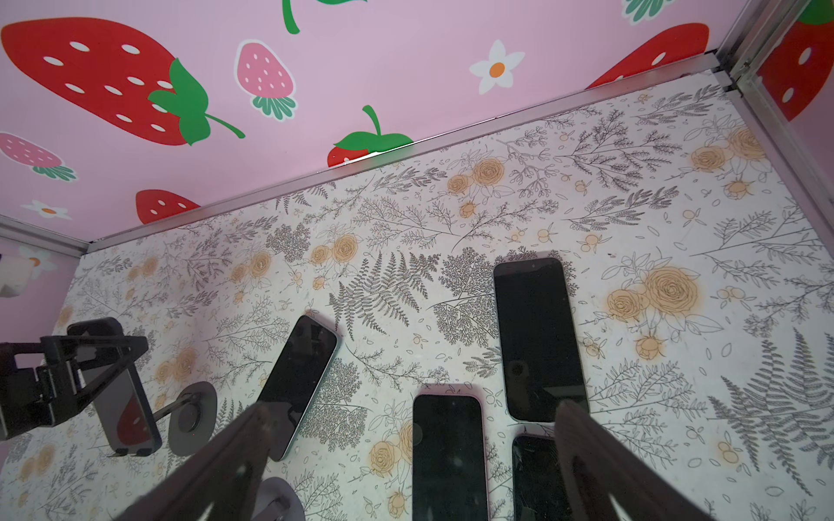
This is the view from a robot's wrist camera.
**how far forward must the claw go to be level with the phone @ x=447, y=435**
Approximately 12.1 cm.

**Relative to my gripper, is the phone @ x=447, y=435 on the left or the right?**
Right.

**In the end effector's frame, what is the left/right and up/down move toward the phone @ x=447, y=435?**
Right: 3.3 cm, down: 18.7 cm.

